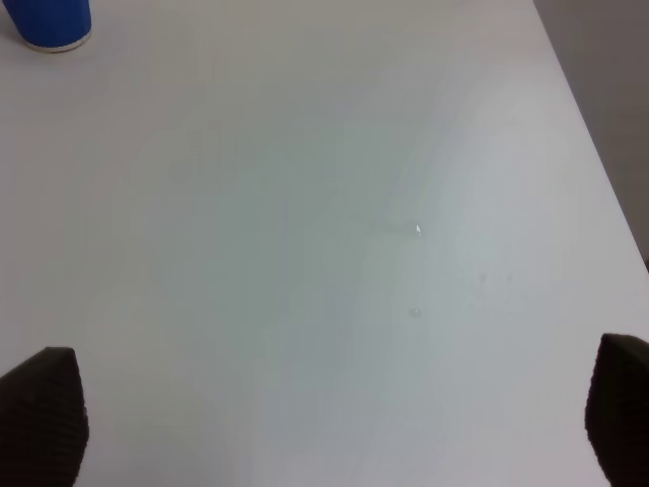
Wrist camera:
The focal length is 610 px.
The blue-sleeved cup near (45, 21) sits 48 cm from the camera.
The camera is separated from the surface at (429, 429) by 33 cm.
The surface at (40, 430) lies at roughly 10 cm from the camera.
The distance separating the blue-sleeved cup near (45, 21) and the surface at (143, 341) is roughly 28 cm.
